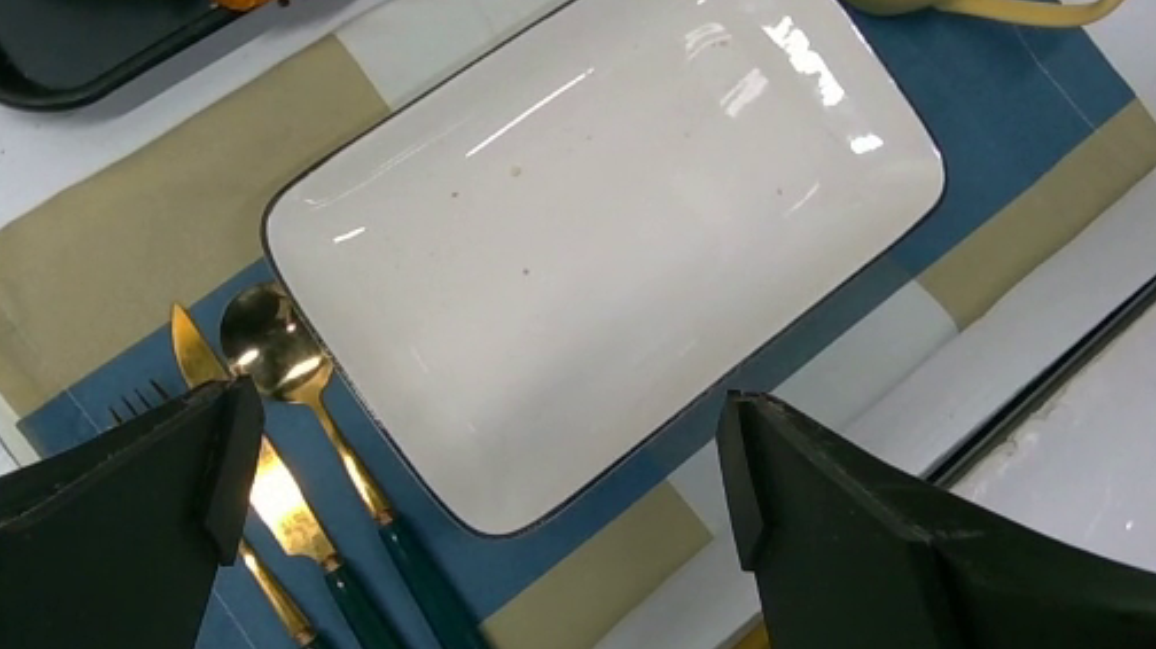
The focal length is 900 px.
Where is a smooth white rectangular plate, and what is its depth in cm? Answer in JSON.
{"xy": [563, 241], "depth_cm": 35.9}
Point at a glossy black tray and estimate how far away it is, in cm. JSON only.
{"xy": [49, 30], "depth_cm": 34.8}
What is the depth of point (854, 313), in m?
0.38
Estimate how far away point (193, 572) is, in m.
0.13
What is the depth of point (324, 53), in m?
0.36
